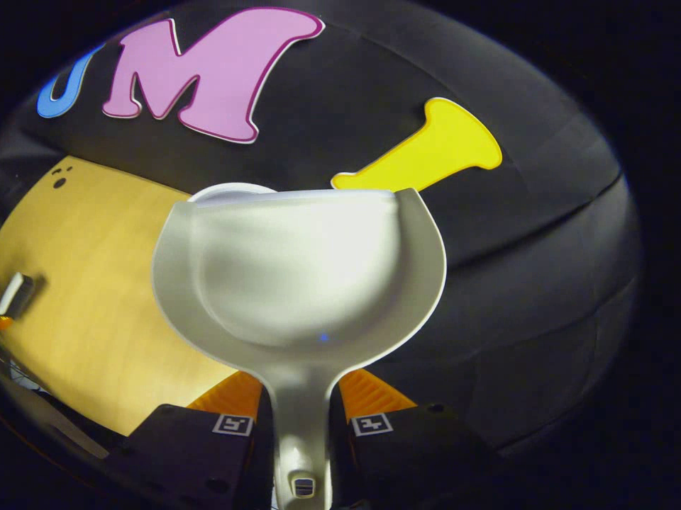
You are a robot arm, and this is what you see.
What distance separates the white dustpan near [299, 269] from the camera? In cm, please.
16.5 cm
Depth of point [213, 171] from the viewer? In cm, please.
37.3 cm
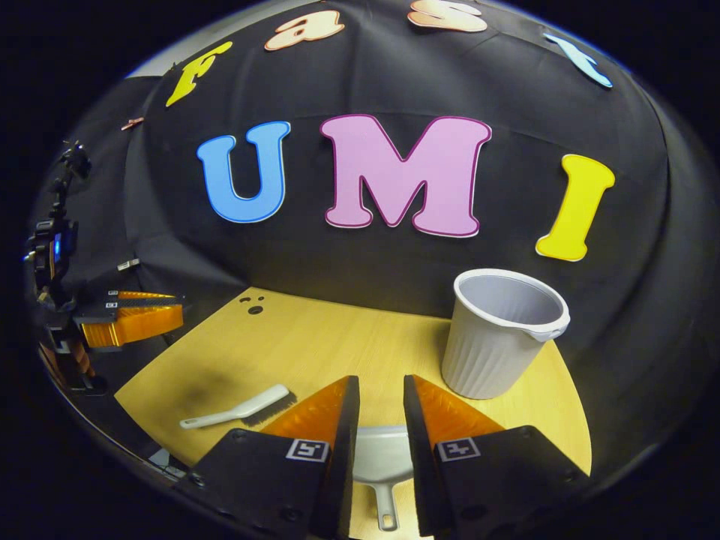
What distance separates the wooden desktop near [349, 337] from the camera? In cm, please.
53.5 cm
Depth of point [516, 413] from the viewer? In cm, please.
29.2 cm
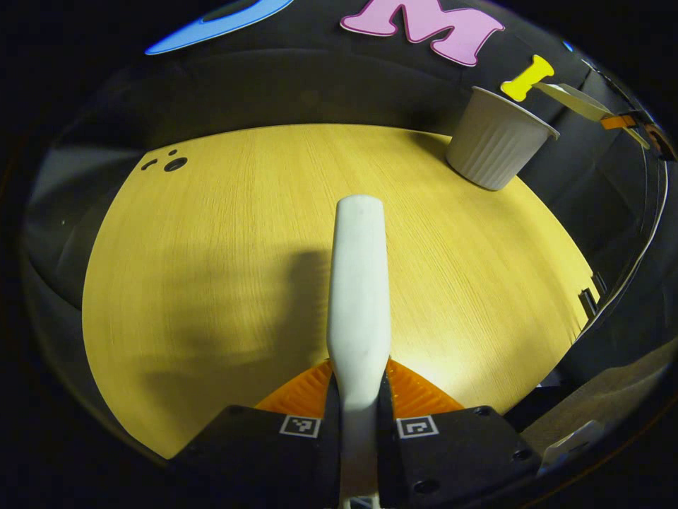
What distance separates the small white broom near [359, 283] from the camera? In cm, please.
12.3 cm
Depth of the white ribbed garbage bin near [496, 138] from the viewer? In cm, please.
30.1 cm
